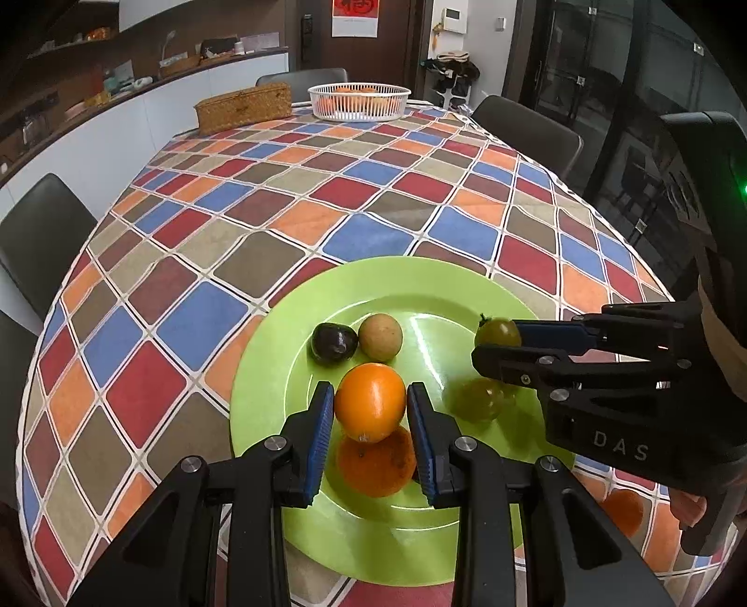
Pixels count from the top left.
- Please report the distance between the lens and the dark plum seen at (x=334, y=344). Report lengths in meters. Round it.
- roughly 0.17 meters
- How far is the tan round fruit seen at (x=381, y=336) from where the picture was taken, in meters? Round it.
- roughly 0.17 meters
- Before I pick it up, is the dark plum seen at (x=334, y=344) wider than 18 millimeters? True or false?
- true
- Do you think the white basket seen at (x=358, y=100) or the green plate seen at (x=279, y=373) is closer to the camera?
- the green plate
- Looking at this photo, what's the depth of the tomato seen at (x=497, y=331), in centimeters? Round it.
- roughly 14 centimeters
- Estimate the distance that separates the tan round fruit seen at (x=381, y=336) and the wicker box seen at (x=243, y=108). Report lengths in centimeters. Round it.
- roughly 73 centimeters
